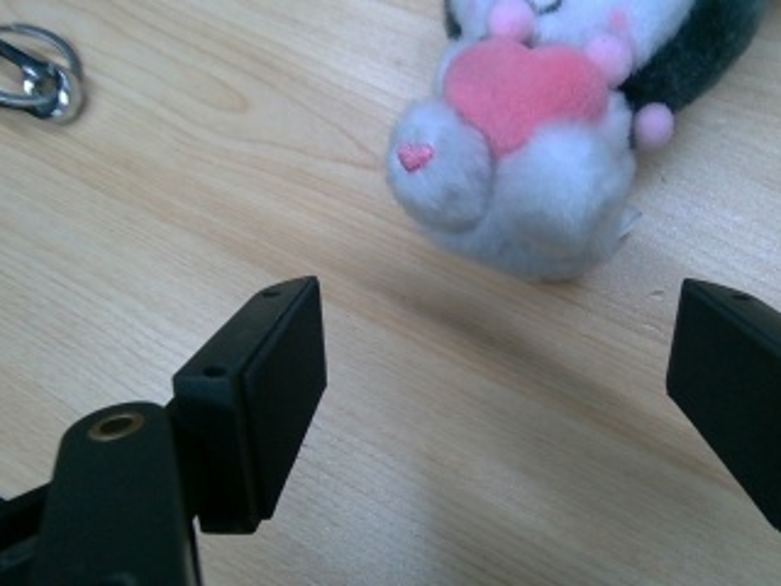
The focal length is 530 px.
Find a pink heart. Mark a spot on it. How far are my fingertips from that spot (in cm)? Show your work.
Where the fingertips would meet: pixel (495, 323), depth ≈ 11.2 cm
Pink heart: pixel (516, 86), depth ≈ 9.9 cm
Forward = object depth - fingertip depth = 9.9 - 11.2 = -1.3 cm
Right of the fingertips ≈ 0.3 cm
Down from the fingertips ≈ -4.5 cm
Distance = √(forward² + right² + down²) = √((-1.3)² + 0.3² + (-4.5)²) = 4.7 cm
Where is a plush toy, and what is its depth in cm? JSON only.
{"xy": [569, 74], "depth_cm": 10.0}
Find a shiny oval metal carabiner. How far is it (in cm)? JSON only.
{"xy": [50, 98], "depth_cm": 16.6}
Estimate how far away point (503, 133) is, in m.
0.101
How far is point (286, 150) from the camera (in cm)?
16.0
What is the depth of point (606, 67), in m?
0.105
